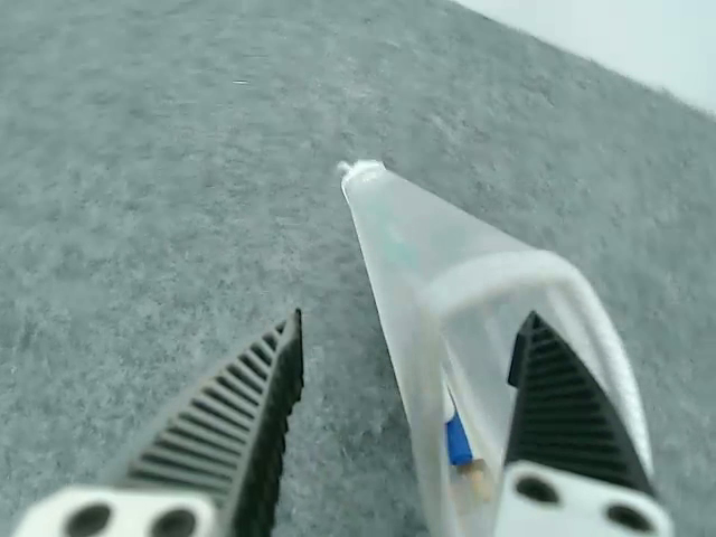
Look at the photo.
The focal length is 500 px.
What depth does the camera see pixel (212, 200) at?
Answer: 291 mm
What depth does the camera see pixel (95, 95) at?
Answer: 296 mm
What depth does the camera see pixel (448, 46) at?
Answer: 352 mm
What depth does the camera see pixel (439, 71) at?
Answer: 345 mm
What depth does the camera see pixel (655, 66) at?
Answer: 368 mm
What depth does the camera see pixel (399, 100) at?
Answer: 332 mm
